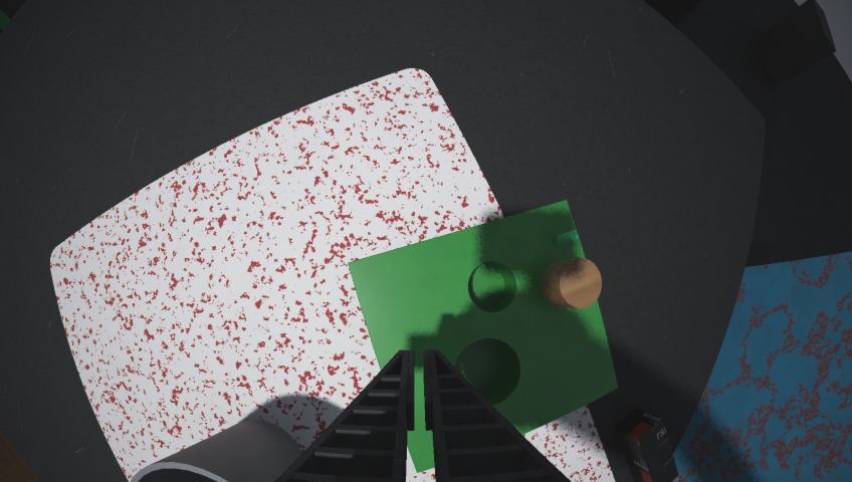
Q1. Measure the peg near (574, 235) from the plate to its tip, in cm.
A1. 1.7 centimetres.

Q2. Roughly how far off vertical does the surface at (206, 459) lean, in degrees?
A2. 7°.

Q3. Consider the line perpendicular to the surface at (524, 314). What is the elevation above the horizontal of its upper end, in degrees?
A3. 90°.

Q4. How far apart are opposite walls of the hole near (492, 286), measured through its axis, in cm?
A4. 3.0 centimetres.

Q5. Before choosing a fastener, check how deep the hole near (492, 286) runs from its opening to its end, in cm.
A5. 2.2 centimetres.

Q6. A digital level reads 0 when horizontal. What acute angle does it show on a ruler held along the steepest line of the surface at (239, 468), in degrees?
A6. 83°.

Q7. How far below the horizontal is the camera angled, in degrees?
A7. 79°.

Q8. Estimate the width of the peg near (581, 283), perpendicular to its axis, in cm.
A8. 2.9 centimetres.

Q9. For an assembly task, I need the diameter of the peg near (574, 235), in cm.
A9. 0.6 centimetres.

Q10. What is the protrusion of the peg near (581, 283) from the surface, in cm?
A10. 2.5 centimetres.

